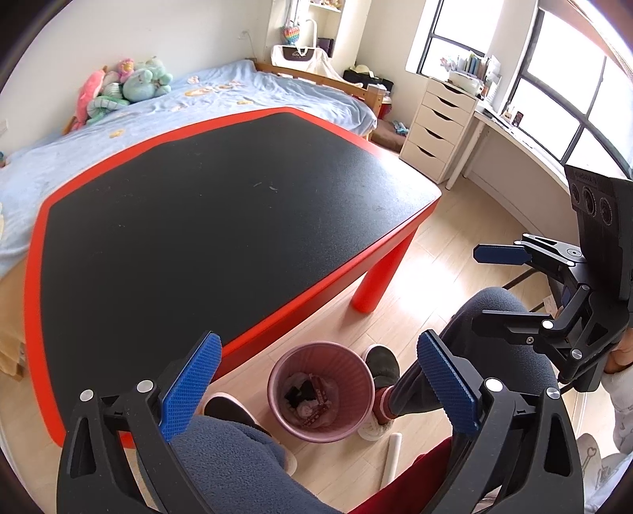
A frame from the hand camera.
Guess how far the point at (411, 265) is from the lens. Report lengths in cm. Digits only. 94.1
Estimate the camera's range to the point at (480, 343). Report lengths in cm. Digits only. 23.2
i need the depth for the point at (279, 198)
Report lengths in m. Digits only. 0.323
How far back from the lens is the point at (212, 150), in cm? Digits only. 38.3
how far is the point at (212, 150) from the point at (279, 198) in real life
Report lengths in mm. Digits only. 197
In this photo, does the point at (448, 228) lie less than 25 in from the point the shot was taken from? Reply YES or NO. NO
